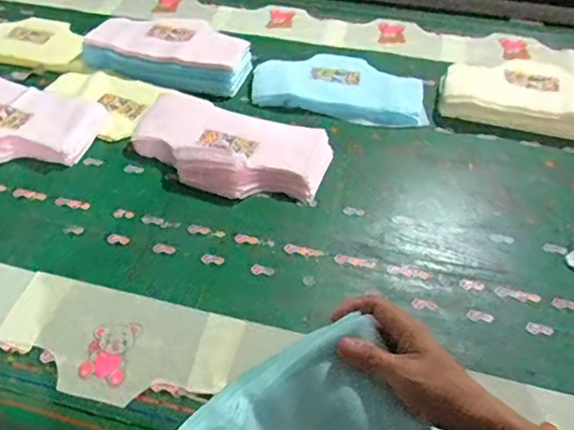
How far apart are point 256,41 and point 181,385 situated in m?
0.750

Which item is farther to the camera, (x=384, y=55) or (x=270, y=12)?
(x=270, y=12)

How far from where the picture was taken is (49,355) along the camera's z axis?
0.690 meters

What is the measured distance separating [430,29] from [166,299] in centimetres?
89.2

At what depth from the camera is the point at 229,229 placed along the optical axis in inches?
33.40

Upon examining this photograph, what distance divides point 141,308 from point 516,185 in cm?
62.9

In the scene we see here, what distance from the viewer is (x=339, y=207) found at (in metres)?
0.900

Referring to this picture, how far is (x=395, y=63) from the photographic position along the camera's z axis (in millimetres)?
1157

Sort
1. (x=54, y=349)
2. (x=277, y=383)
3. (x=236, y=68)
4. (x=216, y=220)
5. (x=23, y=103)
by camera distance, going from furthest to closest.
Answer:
(x=236, y=68) → (x=23, y=103) → (x=216, y=220) → (x=54, y=349) → (x=277, y=383)

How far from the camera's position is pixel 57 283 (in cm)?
76.4

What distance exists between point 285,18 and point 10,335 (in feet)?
3.052

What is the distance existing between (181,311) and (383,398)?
351 millimetres

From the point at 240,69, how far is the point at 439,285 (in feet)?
1.847

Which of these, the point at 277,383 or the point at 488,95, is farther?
the point at 488,95

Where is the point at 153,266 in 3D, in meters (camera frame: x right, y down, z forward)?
(-0.197, 0.075, 0.795)

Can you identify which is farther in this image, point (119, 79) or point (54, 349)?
point (119, 79)

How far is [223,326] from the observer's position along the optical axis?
0.732 metres

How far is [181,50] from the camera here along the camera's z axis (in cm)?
104.4

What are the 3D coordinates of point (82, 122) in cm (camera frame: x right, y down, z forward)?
(-36.8, -16.7, 95.7)

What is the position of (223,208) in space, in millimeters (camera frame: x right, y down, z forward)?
(-102, -11, 866)

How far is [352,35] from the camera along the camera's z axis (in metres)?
1.222

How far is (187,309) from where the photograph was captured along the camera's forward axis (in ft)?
2.444

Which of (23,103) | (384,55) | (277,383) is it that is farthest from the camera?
(384,55)
